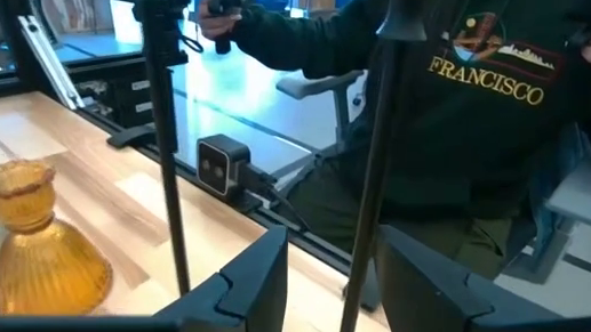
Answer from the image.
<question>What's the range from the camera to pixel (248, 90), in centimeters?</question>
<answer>About 333.3 cm from the camera.</answer>
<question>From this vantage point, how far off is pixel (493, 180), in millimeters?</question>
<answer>Close to 654 mm.</answer>
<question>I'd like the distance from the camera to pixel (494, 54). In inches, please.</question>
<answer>That's 21.6 in.</answer>
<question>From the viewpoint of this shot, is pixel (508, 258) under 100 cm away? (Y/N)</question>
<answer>Y</answer>
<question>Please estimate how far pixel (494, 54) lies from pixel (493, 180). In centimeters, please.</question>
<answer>It comes to 22.8 cm.</answer>
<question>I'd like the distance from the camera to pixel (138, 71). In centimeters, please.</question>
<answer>I'd say 70.5 cm.</answer>
